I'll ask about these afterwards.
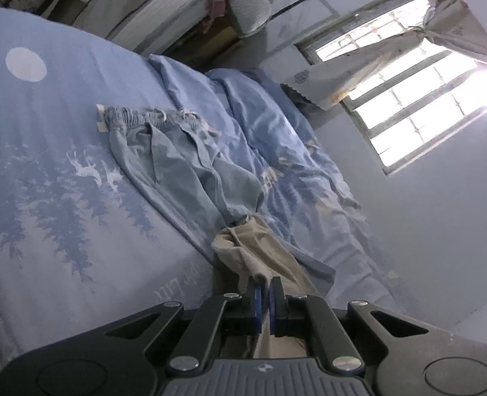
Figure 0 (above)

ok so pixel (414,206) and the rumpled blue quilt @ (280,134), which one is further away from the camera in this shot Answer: pixel (414,206)
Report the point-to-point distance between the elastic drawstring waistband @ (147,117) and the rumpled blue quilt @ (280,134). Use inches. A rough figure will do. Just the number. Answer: 27
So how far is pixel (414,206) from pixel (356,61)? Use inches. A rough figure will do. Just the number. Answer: 34
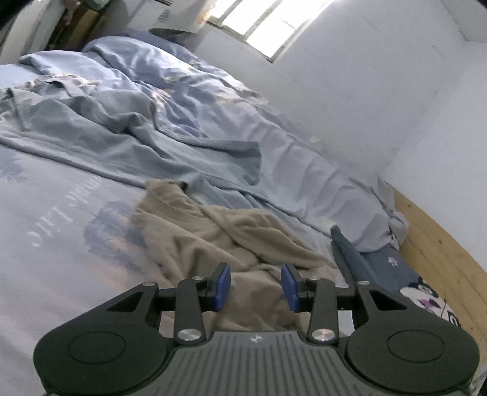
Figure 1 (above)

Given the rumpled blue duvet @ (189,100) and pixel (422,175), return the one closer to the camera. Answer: rumpled blue duvet @ (189,100)
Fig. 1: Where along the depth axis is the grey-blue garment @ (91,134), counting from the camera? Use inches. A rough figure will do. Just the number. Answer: 11
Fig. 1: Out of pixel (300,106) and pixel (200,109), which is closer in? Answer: pixel (200,109)
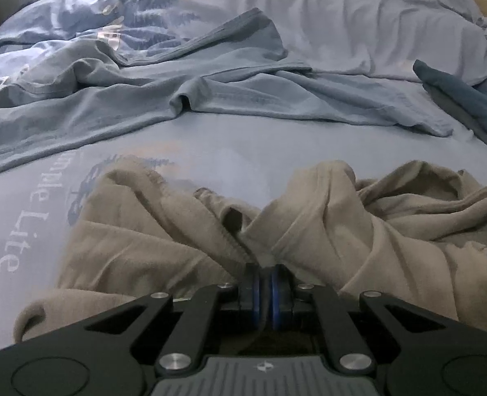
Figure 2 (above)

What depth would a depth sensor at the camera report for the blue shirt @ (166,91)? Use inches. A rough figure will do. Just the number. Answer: 15
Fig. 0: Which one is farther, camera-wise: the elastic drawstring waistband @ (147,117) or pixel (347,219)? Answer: pixel (347,219)
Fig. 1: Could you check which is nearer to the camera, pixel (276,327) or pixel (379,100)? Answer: pixel (276,327)
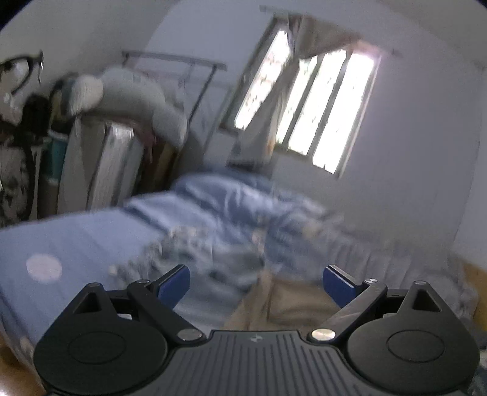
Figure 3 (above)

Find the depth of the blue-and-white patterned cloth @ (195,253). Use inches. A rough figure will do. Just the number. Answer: 25
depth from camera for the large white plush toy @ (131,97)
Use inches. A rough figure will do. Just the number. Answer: 37
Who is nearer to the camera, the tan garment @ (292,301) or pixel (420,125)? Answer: tan garment @ (292,301)
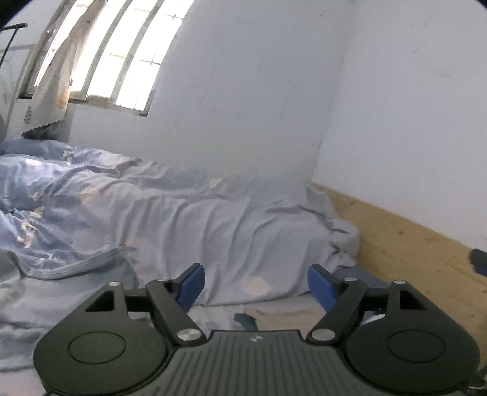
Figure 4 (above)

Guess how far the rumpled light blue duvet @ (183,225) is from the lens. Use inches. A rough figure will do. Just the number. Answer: 31
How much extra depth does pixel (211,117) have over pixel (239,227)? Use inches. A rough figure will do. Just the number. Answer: 12
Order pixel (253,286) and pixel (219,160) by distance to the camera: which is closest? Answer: pixel (253,286)
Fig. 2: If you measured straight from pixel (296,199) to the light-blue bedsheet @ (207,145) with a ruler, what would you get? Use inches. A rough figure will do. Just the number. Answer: 7
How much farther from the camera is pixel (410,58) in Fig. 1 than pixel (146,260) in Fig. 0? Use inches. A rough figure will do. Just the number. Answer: 30
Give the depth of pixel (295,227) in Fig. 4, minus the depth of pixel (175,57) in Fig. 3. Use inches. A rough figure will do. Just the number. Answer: -16
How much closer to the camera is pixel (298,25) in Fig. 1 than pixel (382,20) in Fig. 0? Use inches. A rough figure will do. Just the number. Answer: 9
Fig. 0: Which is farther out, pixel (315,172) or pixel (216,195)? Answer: pixel (315,172)
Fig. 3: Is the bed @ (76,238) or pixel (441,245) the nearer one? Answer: bed @ (76,238)
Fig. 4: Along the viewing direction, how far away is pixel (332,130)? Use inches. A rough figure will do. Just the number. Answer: 55
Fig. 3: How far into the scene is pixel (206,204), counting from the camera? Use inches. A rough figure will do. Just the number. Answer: 43
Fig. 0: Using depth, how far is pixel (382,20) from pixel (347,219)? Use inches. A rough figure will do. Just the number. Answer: 53
